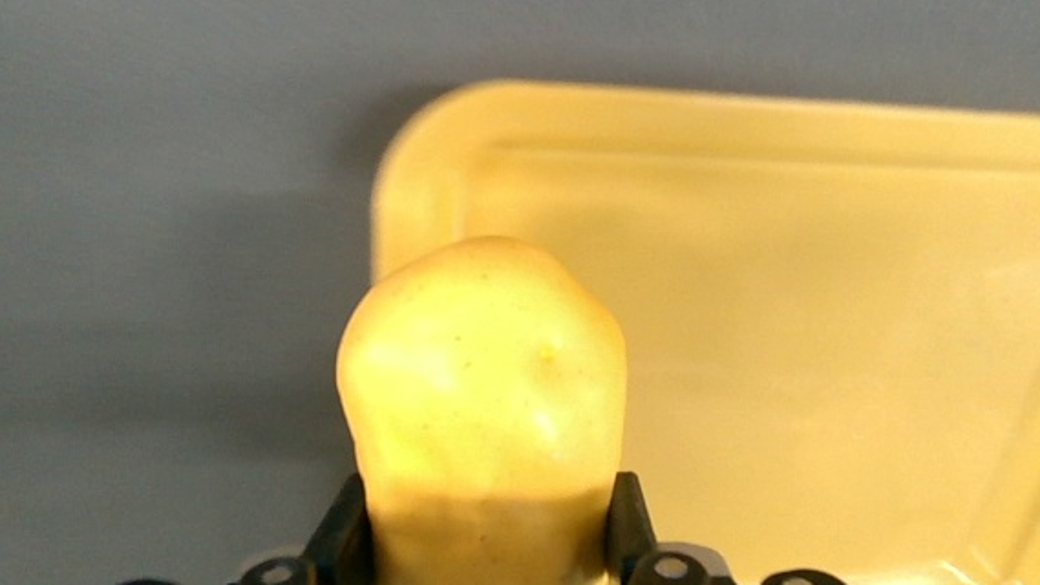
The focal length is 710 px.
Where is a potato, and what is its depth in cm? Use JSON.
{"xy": [483, 366], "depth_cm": 12.3}
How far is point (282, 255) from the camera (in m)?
0.222
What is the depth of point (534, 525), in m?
0.129
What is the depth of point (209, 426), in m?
0.242
